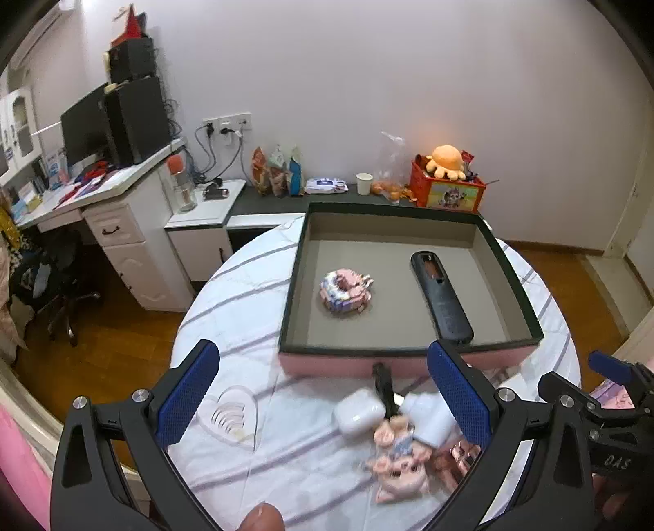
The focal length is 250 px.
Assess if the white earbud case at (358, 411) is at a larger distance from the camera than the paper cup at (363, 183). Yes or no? No.
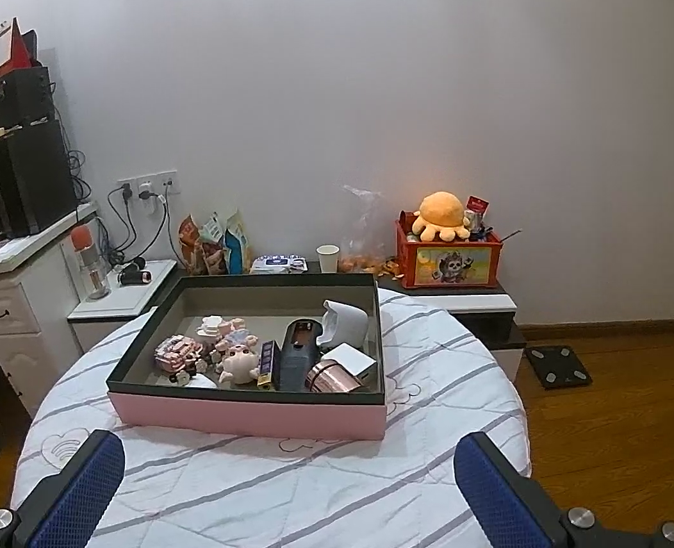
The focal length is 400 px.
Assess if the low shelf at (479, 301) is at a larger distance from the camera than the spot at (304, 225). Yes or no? No.
